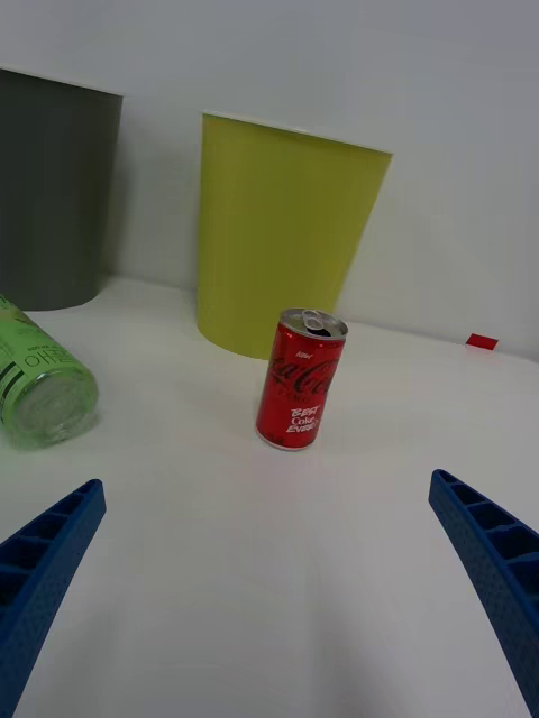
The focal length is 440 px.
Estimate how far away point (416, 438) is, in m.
0.408
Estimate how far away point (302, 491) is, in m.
0.318
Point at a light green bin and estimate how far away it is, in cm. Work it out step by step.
Location: (282, 241)
Endpoints: (251, 357), (298, 132)
Size in the image = sqrt((298 - 251)^2 + (357 - 132)^2) = 230 px
True size: about 22.6 cm
Depth = focal length * true size / size in the image = 440 * 22.6 / 230 = 43.2 cm
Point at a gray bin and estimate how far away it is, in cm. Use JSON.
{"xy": [52, 191], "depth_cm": 42.8}
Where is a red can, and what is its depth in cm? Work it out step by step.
Location: (299, 379)
Endpoints: (277, 446), (318, 311)
Size in the image = sqrt((318 - 277)^2 + (446 - 311)^2) = 141 px
True size: about 11.2 cm
Depth = focal length * true size / size in the image = 440 * 11.2 / 141 = 35.0 cm
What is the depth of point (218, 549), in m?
0.262
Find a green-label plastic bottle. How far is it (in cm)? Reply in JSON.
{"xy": [36, 381], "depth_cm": 27.6}
